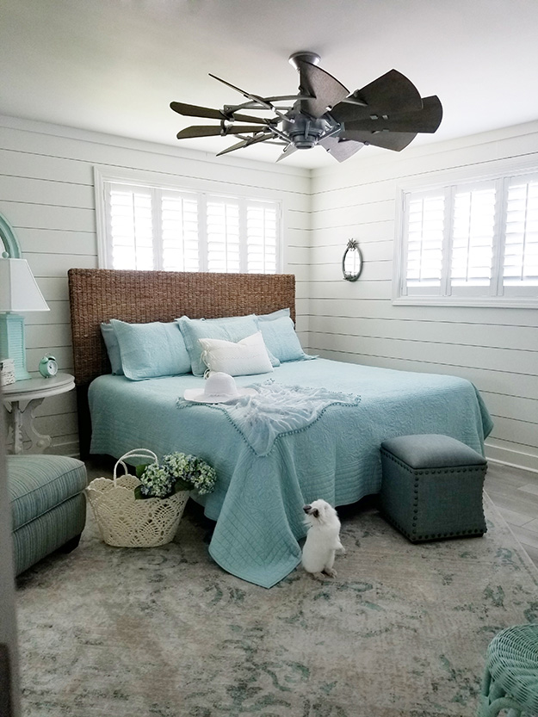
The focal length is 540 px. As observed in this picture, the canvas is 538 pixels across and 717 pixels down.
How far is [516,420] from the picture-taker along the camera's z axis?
3.88 m

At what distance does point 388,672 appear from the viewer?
5.77ft

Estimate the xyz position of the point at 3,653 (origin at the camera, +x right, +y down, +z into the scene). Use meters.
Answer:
(-0.19, 0.21, 0.38)

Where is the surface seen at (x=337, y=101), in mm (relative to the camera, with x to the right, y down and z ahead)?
(266, -1004, 2109)

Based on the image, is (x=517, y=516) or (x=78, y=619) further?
(x=517, y=516)

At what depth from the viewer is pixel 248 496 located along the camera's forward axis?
2424 mm

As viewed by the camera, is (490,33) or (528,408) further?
(528,408)

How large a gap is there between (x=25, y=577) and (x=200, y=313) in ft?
8.50

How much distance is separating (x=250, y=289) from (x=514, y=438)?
245 cm

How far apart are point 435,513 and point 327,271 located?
10.3 feet

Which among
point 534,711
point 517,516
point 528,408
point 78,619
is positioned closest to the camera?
point 534,711

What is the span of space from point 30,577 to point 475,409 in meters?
2.68

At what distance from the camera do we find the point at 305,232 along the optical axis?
5.41 metres

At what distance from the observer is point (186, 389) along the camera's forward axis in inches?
131

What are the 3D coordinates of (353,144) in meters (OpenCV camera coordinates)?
(0.43, -1.09, 2.74)

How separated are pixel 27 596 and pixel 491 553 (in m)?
2.07

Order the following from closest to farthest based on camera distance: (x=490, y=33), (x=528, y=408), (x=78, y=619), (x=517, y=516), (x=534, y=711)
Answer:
1. (x=534, y=711)
2. (x=78, y=619)
3. (x=490, y=33)
4. (x=517, y=516)
5. (x=528, y=408)

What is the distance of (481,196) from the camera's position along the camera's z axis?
13.0 ft

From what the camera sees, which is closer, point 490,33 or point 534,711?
point 534,711

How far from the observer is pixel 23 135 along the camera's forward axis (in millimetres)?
3688

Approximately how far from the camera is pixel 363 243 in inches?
193

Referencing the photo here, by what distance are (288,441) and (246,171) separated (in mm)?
3156

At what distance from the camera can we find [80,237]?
4.00m
